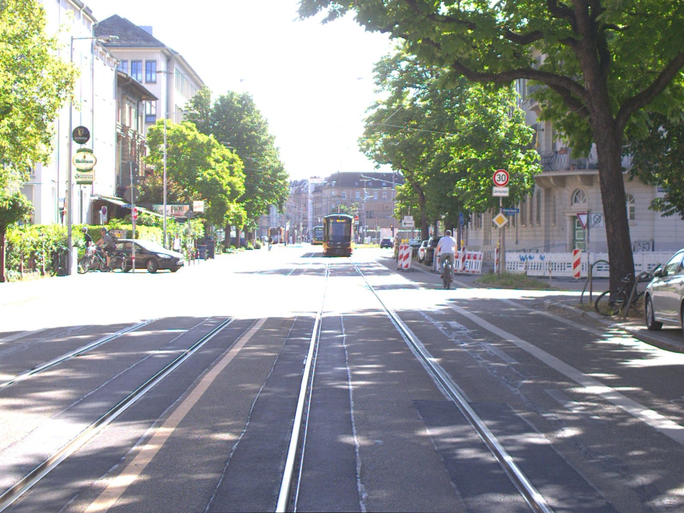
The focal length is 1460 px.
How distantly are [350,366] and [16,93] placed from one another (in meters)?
20.7

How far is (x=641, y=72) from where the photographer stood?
31.5 m

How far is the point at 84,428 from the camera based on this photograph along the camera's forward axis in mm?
11565

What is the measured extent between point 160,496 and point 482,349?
1236cm

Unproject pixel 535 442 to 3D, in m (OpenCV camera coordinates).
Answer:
(1.48, 1.41, 11.26)

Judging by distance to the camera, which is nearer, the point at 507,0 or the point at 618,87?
the point at 618,87

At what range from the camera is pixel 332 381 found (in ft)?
51.1

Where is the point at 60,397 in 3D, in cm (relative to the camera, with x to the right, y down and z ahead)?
(-264, 132, 1374)

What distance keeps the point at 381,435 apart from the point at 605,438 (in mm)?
1748

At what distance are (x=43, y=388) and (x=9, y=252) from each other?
99.0ft

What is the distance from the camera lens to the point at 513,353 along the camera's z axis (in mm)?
19416

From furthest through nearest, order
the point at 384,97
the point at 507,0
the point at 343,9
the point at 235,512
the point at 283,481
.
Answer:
1. the point at 384,97
2. the point at 507,0
3. the point at 343,9
4. the point at 283,481
5. the point at 235,512

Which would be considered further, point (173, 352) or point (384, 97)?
point (384, 97)

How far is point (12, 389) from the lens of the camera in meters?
14.5

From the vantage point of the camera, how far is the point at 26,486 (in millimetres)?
8941

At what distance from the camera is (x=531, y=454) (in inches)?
415

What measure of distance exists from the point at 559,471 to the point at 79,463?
321 cm

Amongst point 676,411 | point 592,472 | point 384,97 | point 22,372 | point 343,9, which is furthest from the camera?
point 384,97

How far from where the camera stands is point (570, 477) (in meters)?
9.56

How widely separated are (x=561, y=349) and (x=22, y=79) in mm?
18243

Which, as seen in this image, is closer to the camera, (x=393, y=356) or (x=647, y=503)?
(x=647, y=503)

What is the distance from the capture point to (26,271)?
45.0 m

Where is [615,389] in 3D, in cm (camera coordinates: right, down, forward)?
(283, 137, 1522)
